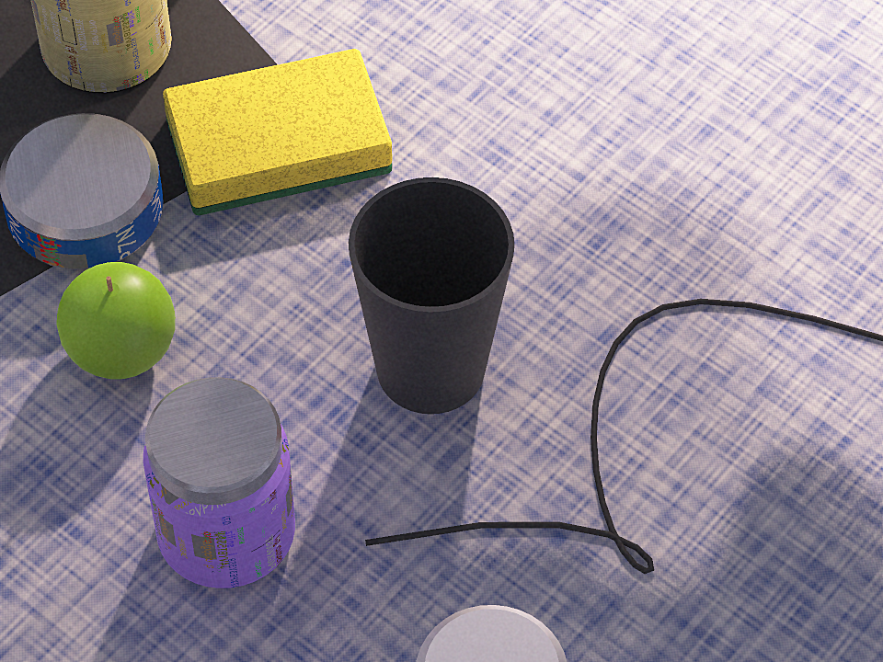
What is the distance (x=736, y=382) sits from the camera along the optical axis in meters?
1.288

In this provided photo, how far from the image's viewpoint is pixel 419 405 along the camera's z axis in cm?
126.8

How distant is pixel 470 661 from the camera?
106.3cm

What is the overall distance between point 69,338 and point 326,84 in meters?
0.217

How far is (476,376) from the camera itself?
1262mm

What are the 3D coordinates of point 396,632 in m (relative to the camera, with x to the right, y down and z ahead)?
(-0.022, 0.147, 1.206)

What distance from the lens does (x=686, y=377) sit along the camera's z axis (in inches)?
50.77

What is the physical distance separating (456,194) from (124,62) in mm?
247

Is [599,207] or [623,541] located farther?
[599,207]

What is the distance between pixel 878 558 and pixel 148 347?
38.1cm

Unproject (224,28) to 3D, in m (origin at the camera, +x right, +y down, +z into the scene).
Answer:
(-0.124, -0.174, 1.419)

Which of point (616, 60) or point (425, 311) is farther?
point (616, 60)

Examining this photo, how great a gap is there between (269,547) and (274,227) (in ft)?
0.707

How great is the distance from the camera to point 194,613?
1211 millimetres

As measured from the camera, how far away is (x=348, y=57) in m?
1.374

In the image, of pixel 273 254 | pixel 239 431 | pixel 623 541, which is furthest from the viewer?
pixel 273 254

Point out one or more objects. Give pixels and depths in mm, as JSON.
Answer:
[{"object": "cup", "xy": [430, 267], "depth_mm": 1268}, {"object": "jar", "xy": [219, 482], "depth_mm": 1142}]

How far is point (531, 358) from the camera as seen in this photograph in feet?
4.251
